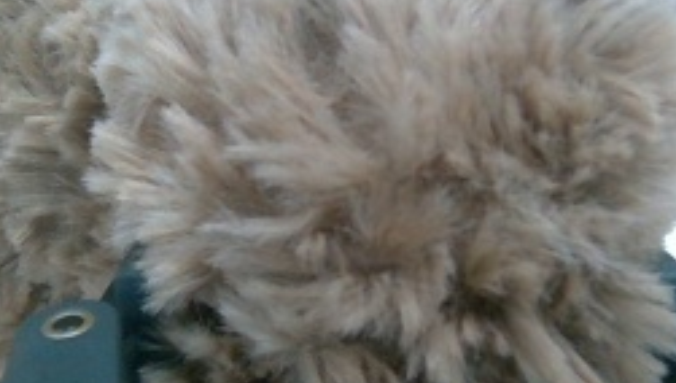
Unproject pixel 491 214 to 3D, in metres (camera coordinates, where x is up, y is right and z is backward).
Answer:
(-0.003, 0.017, -0.066)

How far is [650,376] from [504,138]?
1.29 inches

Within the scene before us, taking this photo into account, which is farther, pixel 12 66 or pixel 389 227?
pixel 12 66

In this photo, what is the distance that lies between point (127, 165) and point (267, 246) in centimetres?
2.2

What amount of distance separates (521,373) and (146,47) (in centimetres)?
6.1

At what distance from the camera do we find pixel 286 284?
67 mm

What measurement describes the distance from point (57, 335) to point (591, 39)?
0.07 m

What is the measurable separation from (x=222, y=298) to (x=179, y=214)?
0.01 meters

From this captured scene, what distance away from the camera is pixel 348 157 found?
68mm

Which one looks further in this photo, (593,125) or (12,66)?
(12,66)

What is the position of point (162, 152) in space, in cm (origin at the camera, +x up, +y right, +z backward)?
(0.5, -2.2, -7.3)

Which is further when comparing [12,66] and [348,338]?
[12,66]

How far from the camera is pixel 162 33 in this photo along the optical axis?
75 millimetres

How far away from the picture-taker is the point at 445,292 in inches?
2.60

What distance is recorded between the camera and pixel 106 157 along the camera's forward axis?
0.07m

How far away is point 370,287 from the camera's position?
2.61 inches

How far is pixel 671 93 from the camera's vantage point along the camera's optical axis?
2.68 inches

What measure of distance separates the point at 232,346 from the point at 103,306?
0.02 m

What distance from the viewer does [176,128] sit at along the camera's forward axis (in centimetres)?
7.2

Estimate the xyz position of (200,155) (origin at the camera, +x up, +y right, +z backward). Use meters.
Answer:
(0.004, -0.017, -0.070)

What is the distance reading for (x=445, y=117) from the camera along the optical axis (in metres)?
0.07
